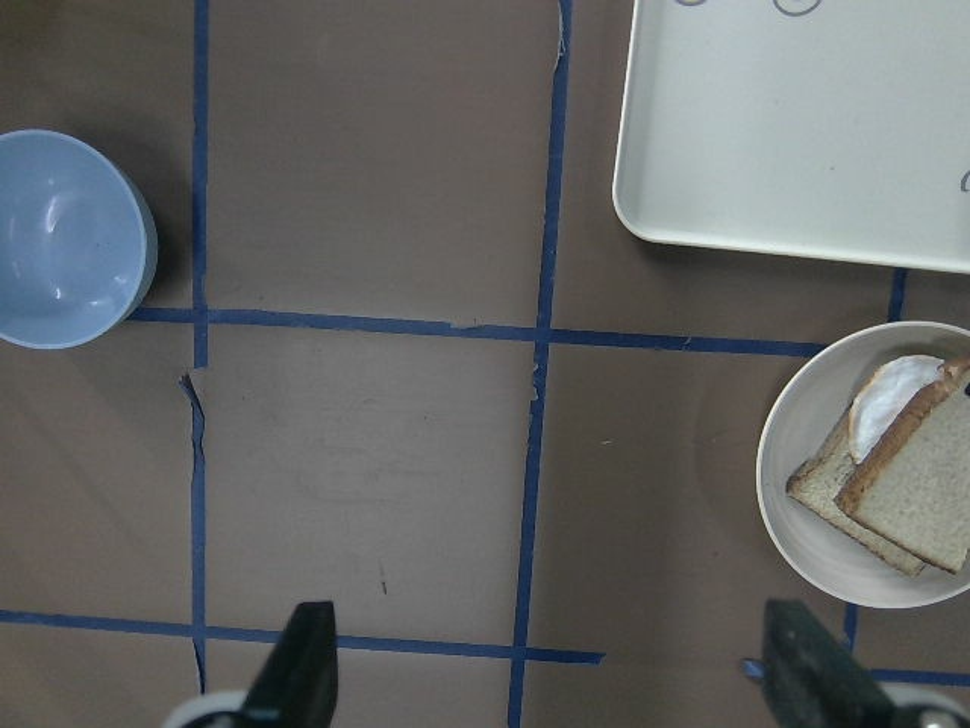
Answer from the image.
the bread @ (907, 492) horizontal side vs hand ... right
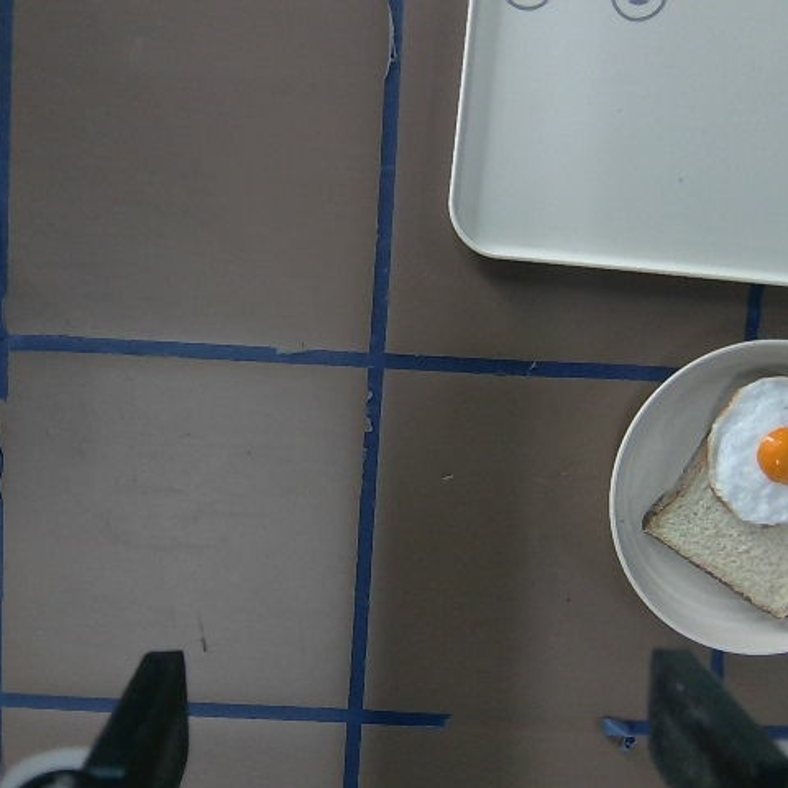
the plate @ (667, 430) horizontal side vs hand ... right
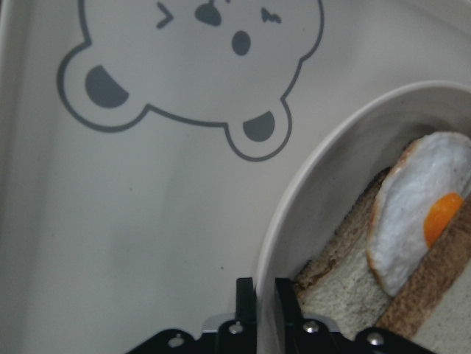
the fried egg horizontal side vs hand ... right
